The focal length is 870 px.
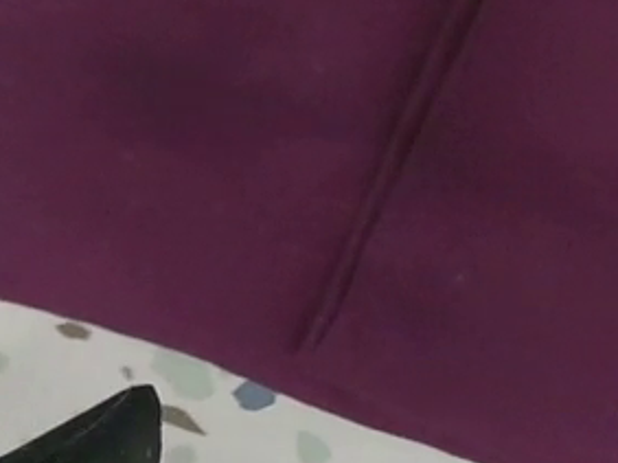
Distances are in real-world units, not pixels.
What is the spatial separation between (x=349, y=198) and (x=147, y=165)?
5.1 cm

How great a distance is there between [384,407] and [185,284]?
63mm

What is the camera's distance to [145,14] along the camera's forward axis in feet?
0.68

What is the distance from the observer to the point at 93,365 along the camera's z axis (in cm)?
27.8

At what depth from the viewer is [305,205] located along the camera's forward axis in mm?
220

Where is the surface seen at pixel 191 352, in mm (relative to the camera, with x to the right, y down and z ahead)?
(-32, 34, 244)

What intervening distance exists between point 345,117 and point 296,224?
0.102ft

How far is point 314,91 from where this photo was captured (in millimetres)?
207

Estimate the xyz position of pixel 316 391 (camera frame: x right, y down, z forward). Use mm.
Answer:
(2, 45, 239)

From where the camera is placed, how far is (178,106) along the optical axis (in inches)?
8.49

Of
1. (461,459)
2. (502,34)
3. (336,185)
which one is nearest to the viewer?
(502,34)

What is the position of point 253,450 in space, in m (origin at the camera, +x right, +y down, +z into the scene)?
(-0.018, 0.071, 0.279)

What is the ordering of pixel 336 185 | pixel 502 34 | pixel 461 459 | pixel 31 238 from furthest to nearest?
pixel 461 459
pixel 31 238
pixel 336 185
pixel 502 34

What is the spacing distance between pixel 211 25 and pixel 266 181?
3.9cm

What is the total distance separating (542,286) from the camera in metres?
0.21

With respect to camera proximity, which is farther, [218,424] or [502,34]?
[218,424]

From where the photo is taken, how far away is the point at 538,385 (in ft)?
0.72

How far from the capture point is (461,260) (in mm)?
212

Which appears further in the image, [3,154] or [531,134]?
[3,154]

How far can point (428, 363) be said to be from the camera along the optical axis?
0.22 meters

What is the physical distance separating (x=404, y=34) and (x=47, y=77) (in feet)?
0.29

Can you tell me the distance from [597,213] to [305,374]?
89mm

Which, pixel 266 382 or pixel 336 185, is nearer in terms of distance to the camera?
pixel 336 185
